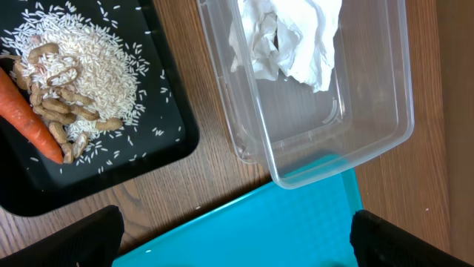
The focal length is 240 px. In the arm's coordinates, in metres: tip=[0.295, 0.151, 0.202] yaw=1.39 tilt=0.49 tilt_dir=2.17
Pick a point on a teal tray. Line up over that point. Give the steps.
Teal tray: pixel (282, 227)
Where the gripper would land: (176, 142)
Gap right in the picture ≈ 0.149 m
Gap up in the picture ≈ -0.133 m
Picture right, in the arm's axes = (cos(yaw), sin(yaw)) = (cos(1.39), sin(1.39)) = (0.180, 0.984)
Picture up, in the arm's axes = (-sin(yaw), cos(yaw)) = (-0.984, 0.180)
Move = gap right × picture right + gap up × picture up = 0.149 × (0.180, 0.984) + (-0.133) × (-0.984, 0.180) = (0.158, 0.123) m
Target = tip + move = (0.295, 0.151) + (0.158, 0.123) = (0.453, 0.274) m
Length of the move = √(0.158² + 0.123²) = 0.200 m
Lined up before moving (within 0.02 m)? 0.200 ≥ 0.02, so no
